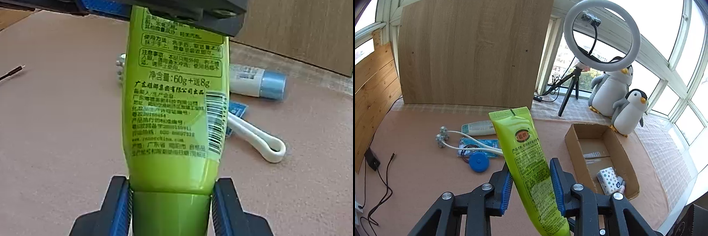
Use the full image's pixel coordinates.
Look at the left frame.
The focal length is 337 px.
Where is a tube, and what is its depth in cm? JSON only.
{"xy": [178, 115], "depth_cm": 11.6}
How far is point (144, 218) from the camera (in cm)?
10.6
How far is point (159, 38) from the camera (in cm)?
12.2
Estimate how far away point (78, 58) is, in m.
0.517
